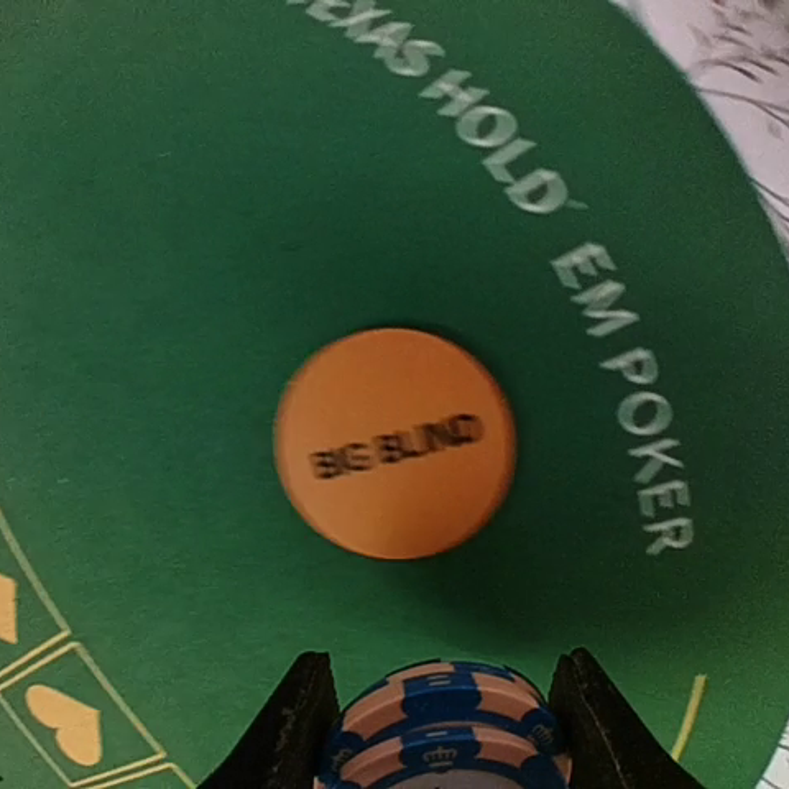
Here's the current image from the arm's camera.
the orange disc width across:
0.050 meters
